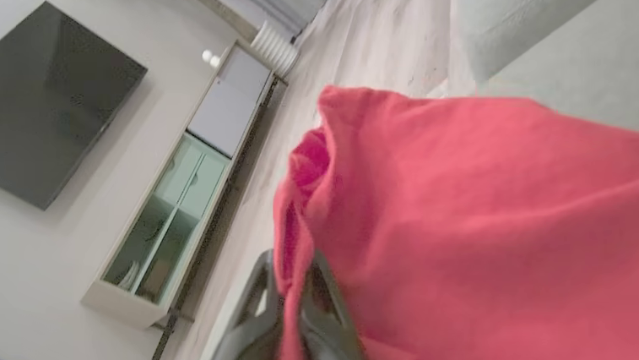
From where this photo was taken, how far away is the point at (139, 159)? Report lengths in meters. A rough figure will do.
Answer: 2.48 m
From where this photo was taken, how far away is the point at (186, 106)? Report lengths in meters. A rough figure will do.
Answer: 2.88 m
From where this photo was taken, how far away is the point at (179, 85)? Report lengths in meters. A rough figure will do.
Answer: 2.93 m
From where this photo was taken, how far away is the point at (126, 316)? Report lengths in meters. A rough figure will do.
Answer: 1.98 m
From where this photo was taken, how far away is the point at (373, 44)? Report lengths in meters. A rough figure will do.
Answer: 1.95 m
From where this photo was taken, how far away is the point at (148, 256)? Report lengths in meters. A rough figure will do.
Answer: 2.10 m
